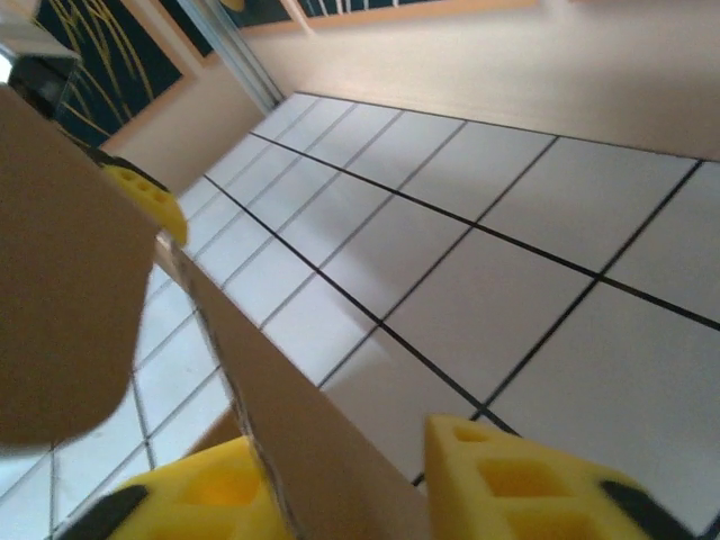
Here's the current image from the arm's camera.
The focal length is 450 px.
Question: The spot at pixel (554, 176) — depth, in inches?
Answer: Approximately 12 inches.

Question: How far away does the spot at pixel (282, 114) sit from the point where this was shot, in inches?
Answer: Approximately 27 inches.

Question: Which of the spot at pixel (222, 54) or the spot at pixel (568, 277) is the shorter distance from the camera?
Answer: The spot at pixel (568, 277).

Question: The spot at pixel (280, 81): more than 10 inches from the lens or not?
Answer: Yep.

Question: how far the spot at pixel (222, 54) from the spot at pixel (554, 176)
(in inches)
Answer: Approximately 25 inches.

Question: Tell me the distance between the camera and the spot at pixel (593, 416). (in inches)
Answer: Approximately 8 inches.

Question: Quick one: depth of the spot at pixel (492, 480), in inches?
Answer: Approximately 3 inches.

